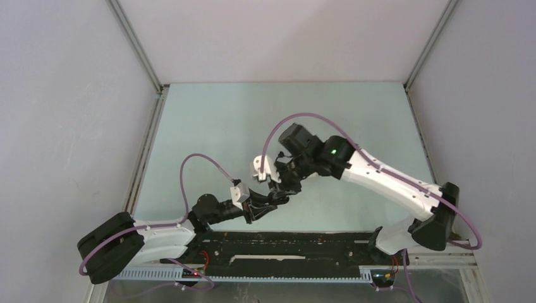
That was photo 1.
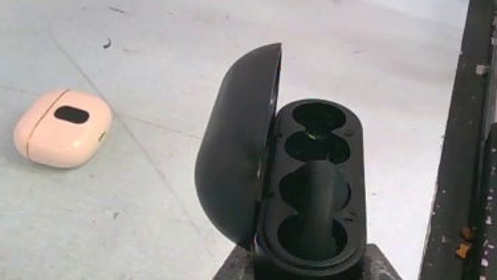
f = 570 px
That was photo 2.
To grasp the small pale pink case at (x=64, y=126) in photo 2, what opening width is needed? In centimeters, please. 4.5 cm
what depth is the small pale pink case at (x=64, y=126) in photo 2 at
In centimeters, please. 31.7 cm
